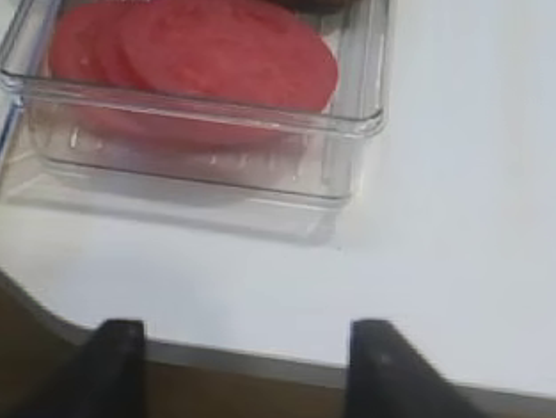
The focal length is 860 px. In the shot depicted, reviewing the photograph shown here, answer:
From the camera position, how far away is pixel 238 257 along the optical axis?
306 millimetres

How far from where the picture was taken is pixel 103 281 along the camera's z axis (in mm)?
298

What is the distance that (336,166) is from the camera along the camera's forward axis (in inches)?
12.32

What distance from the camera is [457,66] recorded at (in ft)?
1.19

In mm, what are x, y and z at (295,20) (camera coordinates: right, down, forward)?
(7, -75, 345)

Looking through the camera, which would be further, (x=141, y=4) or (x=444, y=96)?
(x=444, y=96)

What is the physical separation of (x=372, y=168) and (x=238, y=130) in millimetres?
66

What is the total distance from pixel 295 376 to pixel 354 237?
0.179 ft

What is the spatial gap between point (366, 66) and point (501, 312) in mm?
117

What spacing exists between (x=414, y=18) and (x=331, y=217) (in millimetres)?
112

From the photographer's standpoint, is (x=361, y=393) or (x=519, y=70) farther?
(x=519, y=70)

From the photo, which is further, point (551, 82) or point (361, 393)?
point (551, 82)

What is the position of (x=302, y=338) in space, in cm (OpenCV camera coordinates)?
(0.8, 4.3, 28.8)

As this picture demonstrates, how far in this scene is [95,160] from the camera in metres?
0.32

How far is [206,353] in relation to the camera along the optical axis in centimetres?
28.8

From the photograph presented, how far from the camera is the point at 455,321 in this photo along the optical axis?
0.965ft

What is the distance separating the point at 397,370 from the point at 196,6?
24.2 cm

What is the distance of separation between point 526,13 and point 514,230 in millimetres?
115

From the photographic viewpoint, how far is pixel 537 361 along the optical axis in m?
0.29

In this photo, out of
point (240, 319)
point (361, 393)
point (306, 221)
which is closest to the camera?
point (361, 393)

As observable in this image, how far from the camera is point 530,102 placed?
35.1 centimetres

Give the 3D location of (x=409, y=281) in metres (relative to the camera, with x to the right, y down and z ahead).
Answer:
(0.046, 0.025, 0.302)

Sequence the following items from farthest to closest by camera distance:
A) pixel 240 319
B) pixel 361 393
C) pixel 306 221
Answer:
pixel 306 221 → pixel 240 319 → pixel 361 393
